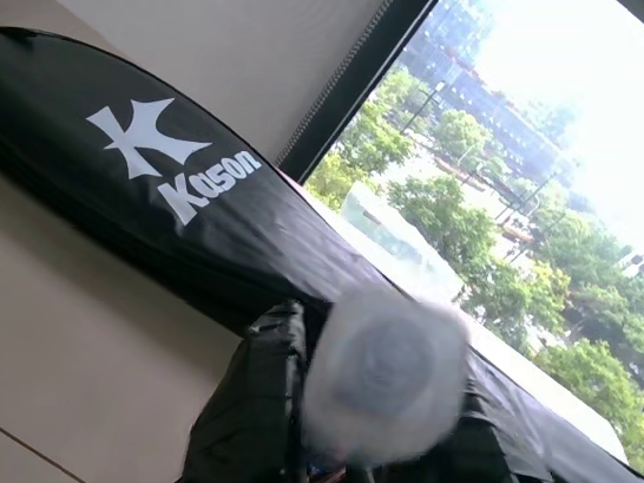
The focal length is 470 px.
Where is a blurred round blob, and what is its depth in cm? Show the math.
Pixel: (382, 372)
Edge pixels: (361, 465), (412, 301)
Size in pixels = sqrt((412 - 361)**2 + (465 - 301)**2) = 172 px
True size ~ 2.4 cm
Distance from the camera = focal length * true size / size in pixels = 470 * 2.4 / 172 = 6.6 cm
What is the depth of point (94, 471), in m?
0.180
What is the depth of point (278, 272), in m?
0.275
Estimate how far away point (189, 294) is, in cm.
28.0
